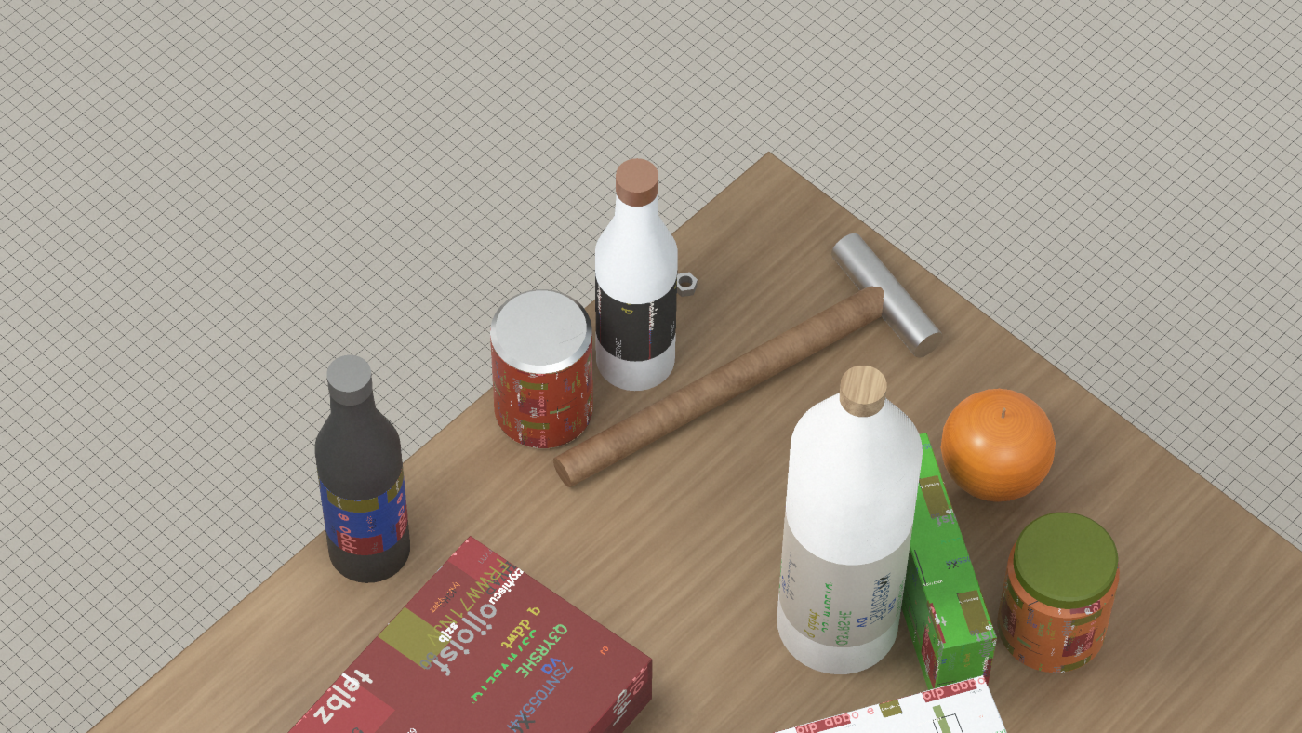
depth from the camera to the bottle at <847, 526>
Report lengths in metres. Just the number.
2.3
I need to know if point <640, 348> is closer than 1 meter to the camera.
no
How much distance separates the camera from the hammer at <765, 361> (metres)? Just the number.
2.6
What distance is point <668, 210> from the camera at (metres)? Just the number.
3.6
